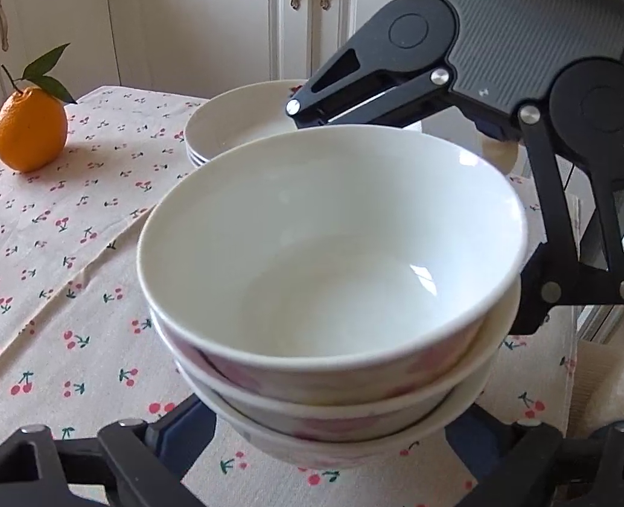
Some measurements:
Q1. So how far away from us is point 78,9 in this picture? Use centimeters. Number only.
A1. 96.3

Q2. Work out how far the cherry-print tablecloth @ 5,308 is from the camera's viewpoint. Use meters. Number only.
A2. 0.250

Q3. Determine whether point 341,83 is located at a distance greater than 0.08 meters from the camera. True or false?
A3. True

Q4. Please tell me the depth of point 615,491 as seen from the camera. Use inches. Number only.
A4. 2.2

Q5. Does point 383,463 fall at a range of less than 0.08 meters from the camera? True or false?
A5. False

